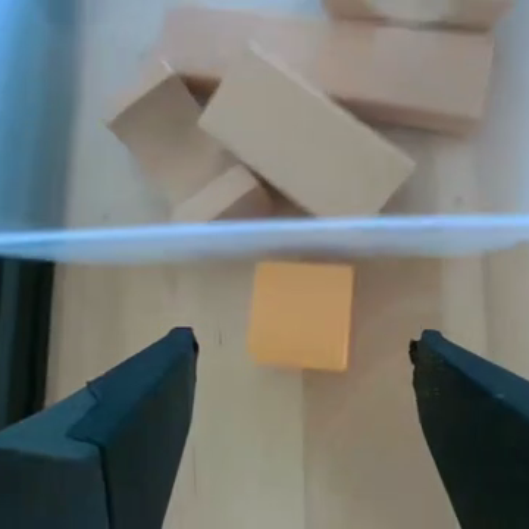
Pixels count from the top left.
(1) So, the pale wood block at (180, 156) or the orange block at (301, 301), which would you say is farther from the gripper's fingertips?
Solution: the pale wood block
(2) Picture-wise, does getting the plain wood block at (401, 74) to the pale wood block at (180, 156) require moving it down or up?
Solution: down
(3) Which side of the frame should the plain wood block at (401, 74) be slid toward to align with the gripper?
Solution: left
